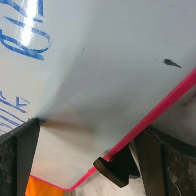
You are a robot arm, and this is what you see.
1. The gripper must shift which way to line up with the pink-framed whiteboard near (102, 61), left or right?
right
